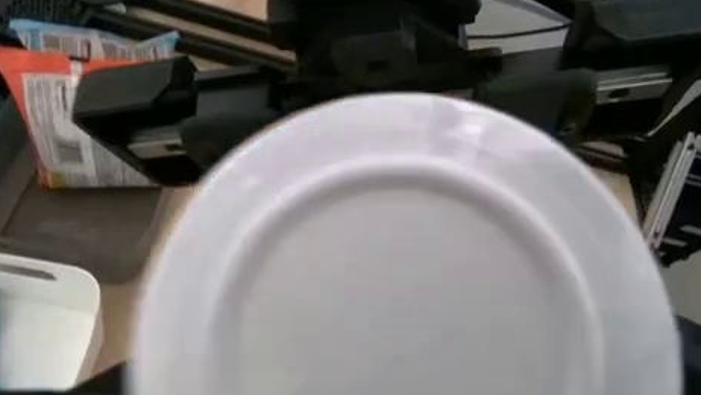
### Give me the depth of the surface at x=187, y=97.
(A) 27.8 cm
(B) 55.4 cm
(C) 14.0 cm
(C) 14.0 cm

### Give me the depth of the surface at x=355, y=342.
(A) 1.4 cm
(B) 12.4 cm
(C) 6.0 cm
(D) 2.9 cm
(C) 6.0 cm

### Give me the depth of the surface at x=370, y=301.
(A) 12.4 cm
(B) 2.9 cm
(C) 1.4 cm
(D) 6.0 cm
(D) 6.0 cm

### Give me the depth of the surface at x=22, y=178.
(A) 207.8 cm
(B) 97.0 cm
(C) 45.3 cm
(C) 45.3 cm

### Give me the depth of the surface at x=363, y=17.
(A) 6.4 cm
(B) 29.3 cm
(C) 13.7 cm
(C) 13.7 cm

